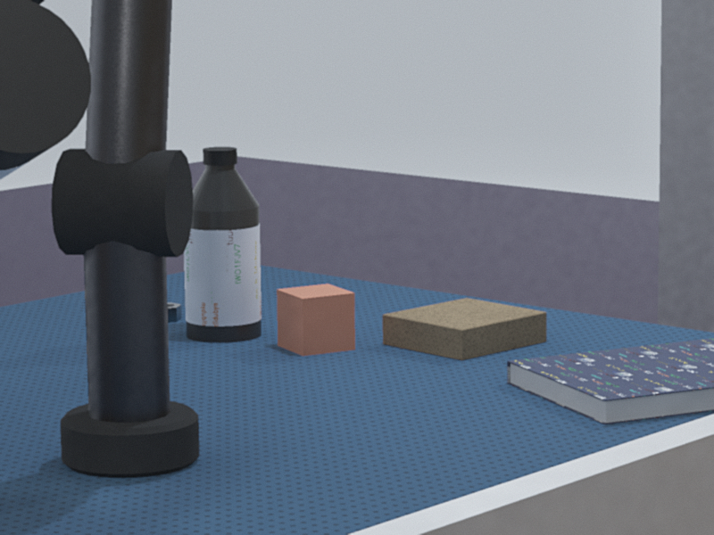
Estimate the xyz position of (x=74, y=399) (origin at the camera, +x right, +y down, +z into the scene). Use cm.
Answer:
(-22.1, 10.4, 183.6)

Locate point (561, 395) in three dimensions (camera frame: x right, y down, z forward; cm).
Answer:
(15.7, 9.8, 179.7)

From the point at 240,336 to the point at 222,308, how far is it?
0.030 metres

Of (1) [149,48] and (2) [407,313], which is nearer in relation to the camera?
(1) [149,48]

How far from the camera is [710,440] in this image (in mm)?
1014

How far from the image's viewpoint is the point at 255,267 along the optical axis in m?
2.050

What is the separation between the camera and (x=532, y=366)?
6.063ft

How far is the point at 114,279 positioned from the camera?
1.596 metres

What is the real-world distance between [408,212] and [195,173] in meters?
1.162

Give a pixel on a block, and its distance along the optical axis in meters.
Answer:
(316, 319), 1.987 meters

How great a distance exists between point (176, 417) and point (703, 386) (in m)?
0.415

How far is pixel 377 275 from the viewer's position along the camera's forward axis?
19.618 ft

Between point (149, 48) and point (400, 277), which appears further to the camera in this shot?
point (400, 277)

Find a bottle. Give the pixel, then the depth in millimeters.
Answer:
[223,255], 2030 millimeters

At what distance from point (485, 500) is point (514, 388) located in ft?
3.107

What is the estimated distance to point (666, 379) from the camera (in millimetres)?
1799

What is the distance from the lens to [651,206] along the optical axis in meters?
7.078

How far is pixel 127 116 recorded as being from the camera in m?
1.591

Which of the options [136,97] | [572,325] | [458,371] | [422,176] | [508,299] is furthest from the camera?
[422,176]
